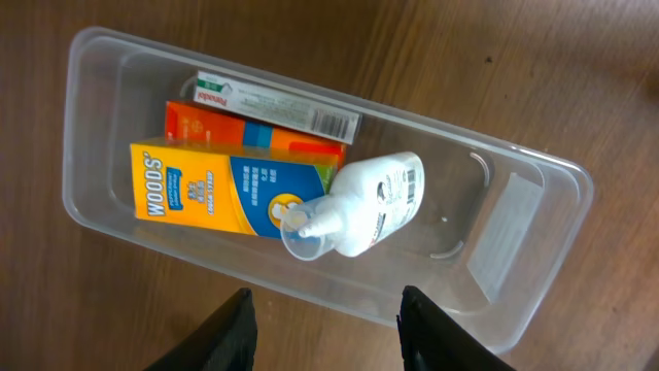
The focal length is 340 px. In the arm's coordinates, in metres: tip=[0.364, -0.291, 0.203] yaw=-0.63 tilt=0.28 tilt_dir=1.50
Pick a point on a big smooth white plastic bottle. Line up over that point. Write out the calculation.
Big smooth white plastic bottle: at (342, 222)
Spot straight below the gripper: (357, 203)
Gap right in the image: about -0.007 m
Gap up in the image: about -0.010 m
Image right, in the arm's axes = (cos(yaw), sin(yaw)) = (cos(-0.63), sin(-0.63)) = (0.808, -0.589)
Image up, in the arm's axes = (-sin(yaw), cos(yaw)) = (0.589, 0.808)
Move = gap right * image right + gap up * image up = -0.007 * (0.808, -0.589) + (-0.010) * (0.589, 0.808) = (-0.012, -0.004) m
Goal = tip + move = (0.364, -0.291) + (-0.012, -0.004) = (0.352, -0.295) m
Length of the move = sqrt((-0.012)^2 + (-0.004)^2) = 0.013 m
Already lined up (within 0.02 m)? 0.013 < 0.02, so yes
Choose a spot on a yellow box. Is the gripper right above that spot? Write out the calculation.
Yellow box: at (220, 187)
Spot straight below the gripper: (357, 203)
Gap right in the image: about -0.094 m
Gap up in the image: about 0.003 m
Image right, in the arm's axes = (cos(yaw), sin(yaw)) = (cos(-0.63), sin(-0.63)) = (0.808, -0.589)
Image up, in the arm's axes = (-sin(yaw), cos(yaw)) = (0.589, 0.808)
Move = gap right * image right + gap up * image up = -0.094 * (0.808, -0.589) + 0.003 * (0.589, 0.808) = (-0.074, 0.058) m
Goal = tip + move = (0.364, -0.291) + (-0.074, 0.058) = (0.290, -0.233) m
Length of the move = sqrt((-0.074)^2 + 0.058^2) = 0.094 m
Lined up (within 0.02 m)? 0.094 >= 0.02, so no
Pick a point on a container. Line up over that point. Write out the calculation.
Container: at (479, 250)
Spot straight below the gripper: (357, 203)
Gap right in the image: about 0.099 m
Gap up in the image: about -0.061 m
Image right, in the arm's axes = (cos(yaw), sin(yaw)) = (cos(-0.63), sin(-0.63)) = (0.808, -0.589)
Image up, in the arm's axes = (-sin(yaw), cos(yaw)) = (0.589, 0.808)
Move = gap right * image right + gap up * image up = 0.099 * (0.808, -0.589) + (-0.061) * (0.589, 0.808) = (0.044, -0.108) m
Goal = tip + move = (0.364, -0.291) + (0.044, -0.108) = (0.408, -0.399) m
Length of the move = sqrt(0.044^2 + (-0.108)^2) = 0.117 m
Already lined up (within 0.02 m)? 0.117 >= 0.02, so no
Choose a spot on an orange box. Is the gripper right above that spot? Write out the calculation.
Orange box: at (196, 124)
Spot straight below the gripper: (357, 203)
Gap right in the image: about -0.130 m
Gap up in the image: about 0.044 m
Image right, in the arm's axes = (cos(yaw), sin(yaw)) = (cos(-0.63), sin(-0.63)) = (0.808, -0.589)
Image up, in the arm's axes = (-sin(yaw), cos(yaw)) = (0.589, 0.808)
Move = gap right * image right + gap up * image up = -0.130 * (0.808, -0.589) + 0.044 * (0.589, 0.808) = (-0.079, 0.112) m
Goal = tip + move = (0.364, -0.291) + (-0.079, 0.112) = (0.285, -0.179) m
Length of the move = sqrt((-0.079)^2 + 0.112^2) = 0.137 m
Lined up (within 0.02 m)? 0.137 >= 0.02, so no
